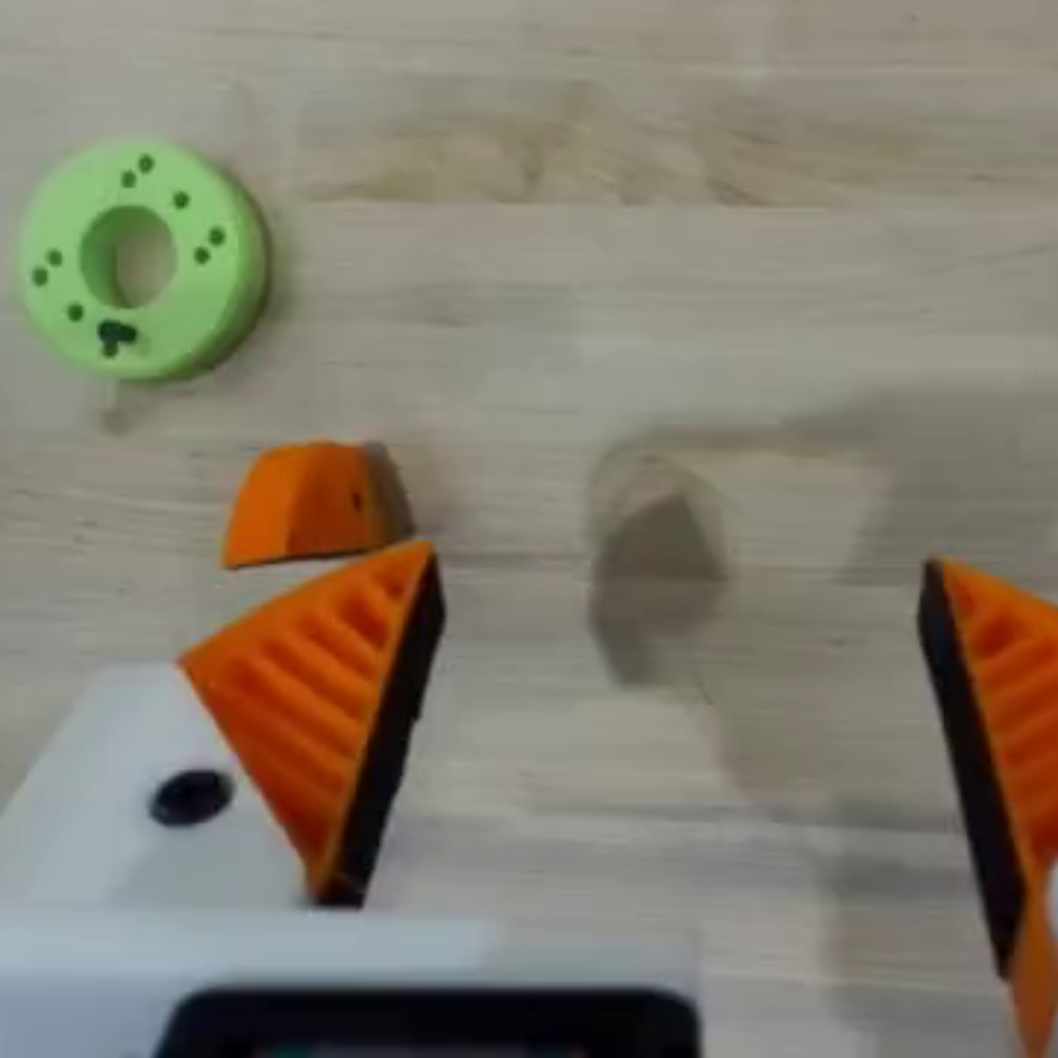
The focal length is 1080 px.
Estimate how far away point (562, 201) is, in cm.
39.8
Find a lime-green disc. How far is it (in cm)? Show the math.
Pixel: (130, 180)
Endpoints: (19, 258), (265, 258)
Apparent span = 265 − 19 = 246 px
Actual span ≈ 9.2 cm
Distance = focal length × actual span / apparent span = 1080 × 9.2 / 246 = 40.4 cm
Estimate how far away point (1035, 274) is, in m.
0.38
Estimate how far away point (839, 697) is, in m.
0.39
